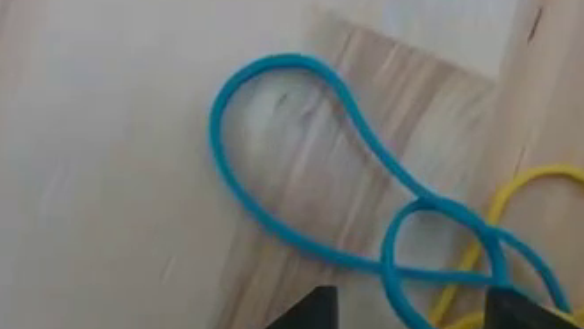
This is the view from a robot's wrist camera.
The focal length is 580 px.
### Say the depth of point 206,112.
Maybe 4.4 inches.

### If I drew a straight line from point 179,20 to point 34,114, how long would it be?
Best guess: 1.2 inches.

### Is distance camera to point 466,62 smaller than 3 inches?
No

### i need the depth for point 179,20
It's roughly 4.4 inches from the lens.

